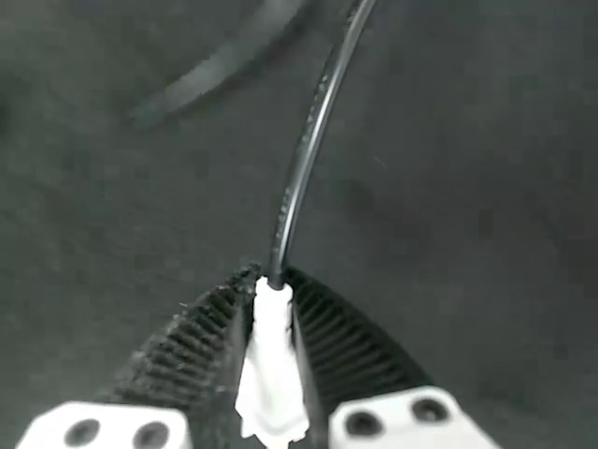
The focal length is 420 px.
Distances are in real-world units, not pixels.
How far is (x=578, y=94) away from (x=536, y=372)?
5.29 inches

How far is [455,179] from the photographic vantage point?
0.171 meters

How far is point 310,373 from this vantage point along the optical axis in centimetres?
9.0

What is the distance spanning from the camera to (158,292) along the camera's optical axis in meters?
0.188

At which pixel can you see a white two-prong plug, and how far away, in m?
[269,375], 0.126 m

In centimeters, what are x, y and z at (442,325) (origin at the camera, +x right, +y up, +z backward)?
(6.9, -5.0, -19.8)

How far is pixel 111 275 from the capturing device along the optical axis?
184mm

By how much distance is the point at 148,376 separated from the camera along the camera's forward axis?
0.285 ft

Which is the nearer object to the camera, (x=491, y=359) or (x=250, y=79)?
(x=250, y=79)

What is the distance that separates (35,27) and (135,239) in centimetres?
8.4

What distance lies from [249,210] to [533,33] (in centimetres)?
12.2

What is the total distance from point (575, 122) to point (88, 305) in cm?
21.5

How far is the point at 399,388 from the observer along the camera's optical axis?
0.084 meters

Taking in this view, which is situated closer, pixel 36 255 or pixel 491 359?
pixel 36 255

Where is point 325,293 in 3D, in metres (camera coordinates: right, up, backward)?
(0.009, -0.020, -0.115)

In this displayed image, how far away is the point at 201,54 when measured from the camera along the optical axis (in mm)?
151

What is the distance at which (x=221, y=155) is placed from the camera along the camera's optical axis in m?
0.165

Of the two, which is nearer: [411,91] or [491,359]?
[411,91]
